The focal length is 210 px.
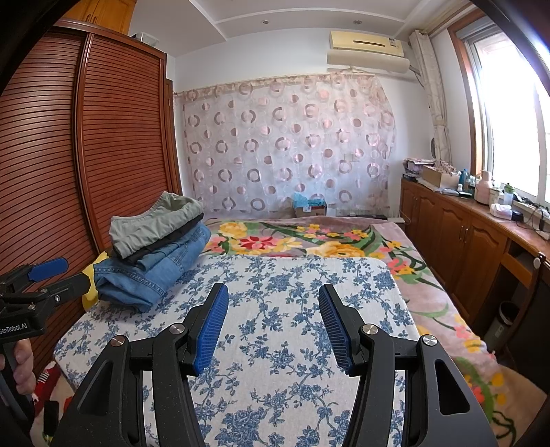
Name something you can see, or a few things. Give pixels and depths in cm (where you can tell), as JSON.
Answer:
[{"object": "floral blanket", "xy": [309, 241], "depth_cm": 123.8}, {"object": "bin", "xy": [505, 320]}]

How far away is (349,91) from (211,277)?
7.062 feet

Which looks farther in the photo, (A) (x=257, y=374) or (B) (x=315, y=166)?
(B) (x=315, y=166)

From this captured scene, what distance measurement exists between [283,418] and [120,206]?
3.714 feet

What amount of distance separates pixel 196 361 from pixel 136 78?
1.459 metres

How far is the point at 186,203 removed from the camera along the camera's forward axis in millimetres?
481

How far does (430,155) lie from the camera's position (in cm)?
173.9

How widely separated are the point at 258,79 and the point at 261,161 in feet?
2.968

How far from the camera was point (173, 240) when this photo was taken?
17.04 inches

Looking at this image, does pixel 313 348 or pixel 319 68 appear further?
pixel 319 68

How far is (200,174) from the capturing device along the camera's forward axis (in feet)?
7.273

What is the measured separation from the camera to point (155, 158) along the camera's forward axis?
1147 mm

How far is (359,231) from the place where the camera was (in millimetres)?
1306

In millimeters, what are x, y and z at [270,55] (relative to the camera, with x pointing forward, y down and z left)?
(1638, -1883, 24)

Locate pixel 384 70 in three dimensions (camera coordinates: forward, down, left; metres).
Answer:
(1.496, -1.744, -1.179)

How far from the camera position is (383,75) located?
1527mm

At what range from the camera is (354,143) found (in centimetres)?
187.0
